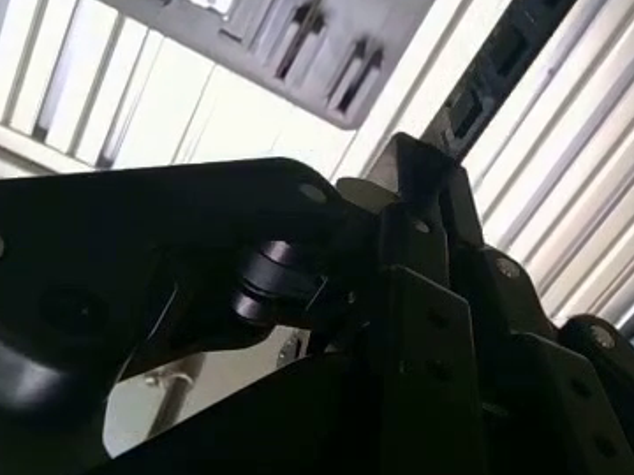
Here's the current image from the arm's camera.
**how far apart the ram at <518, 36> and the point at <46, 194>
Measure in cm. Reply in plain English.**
approx 9.6 cm

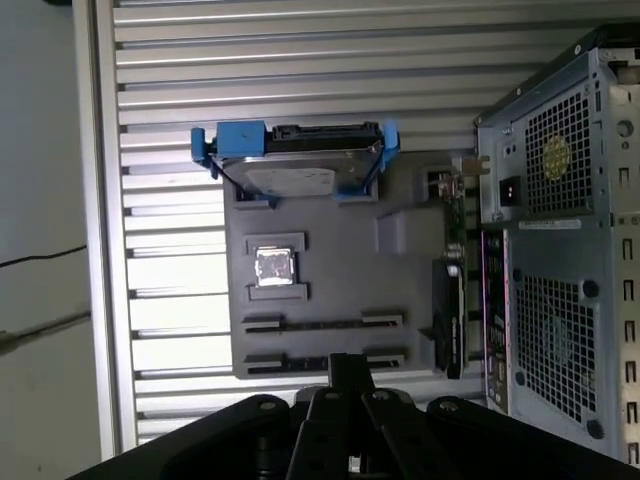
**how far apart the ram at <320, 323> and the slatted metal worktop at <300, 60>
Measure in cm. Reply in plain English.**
approx 25.0 cm

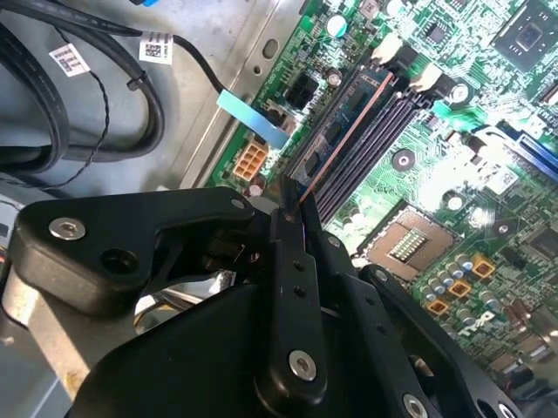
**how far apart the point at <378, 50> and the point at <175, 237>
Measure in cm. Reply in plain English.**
approx 10.9 cm

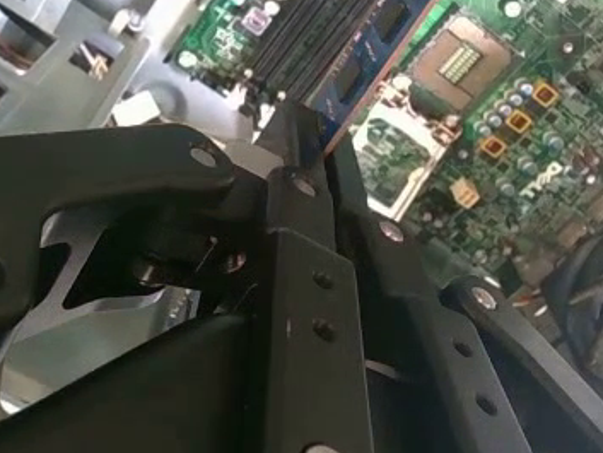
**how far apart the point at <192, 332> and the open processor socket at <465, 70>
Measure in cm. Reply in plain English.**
approx 28.5 cm

